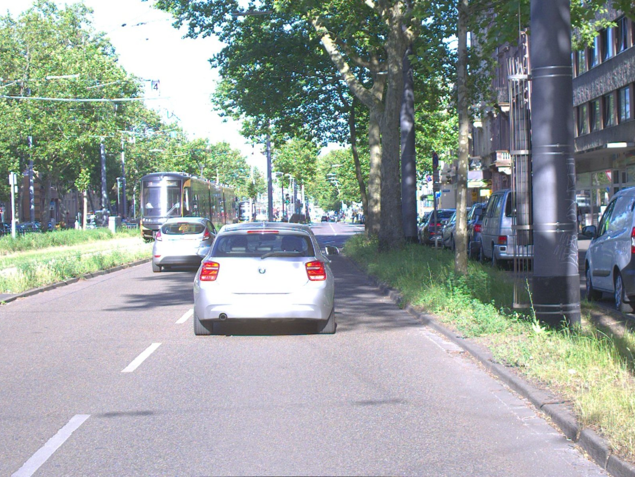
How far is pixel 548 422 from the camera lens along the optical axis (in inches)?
389

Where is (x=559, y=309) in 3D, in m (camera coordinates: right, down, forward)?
(2.82, 0.82, 15.89)

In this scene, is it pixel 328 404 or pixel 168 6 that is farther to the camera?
pixel 168 6

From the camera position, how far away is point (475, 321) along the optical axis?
1682 cm

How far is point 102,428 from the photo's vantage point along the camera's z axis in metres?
9.94

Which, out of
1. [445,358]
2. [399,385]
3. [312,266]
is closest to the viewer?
[399,385]

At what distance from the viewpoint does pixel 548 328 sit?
15.3 meters

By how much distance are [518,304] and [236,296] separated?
4.69 metres

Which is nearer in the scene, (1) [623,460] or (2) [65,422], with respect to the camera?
(1) [623,460]

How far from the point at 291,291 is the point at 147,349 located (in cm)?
180

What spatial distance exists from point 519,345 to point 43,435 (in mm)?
6489

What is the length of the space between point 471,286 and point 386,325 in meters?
1.64

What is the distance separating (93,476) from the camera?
26.4 ft

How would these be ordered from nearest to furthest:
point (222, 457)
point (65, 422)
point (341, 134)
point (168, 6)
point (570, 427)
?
point (222, 457)
point (570, 427)
point (65, 422)
point (168, 6)
point (341, 134)

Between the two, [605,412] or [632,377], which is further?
[632,377]

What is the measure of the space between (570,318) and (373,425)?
632 centimetres

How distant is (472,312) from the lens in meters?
18.5

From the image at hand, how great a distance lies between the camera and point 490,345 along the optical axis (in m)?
14.8

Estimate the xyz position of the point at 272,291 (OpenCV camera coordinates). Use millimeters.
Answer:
(-521, 615, 15805)

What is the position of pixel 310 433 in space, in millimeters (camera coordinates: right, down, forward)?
(-51, 1382, 9733)

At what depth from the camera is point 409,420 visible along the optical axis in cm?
1015

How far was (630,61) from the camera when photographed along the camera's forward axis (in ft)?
179

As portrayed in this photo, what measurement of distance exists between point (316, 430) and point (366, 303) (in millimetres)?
13665
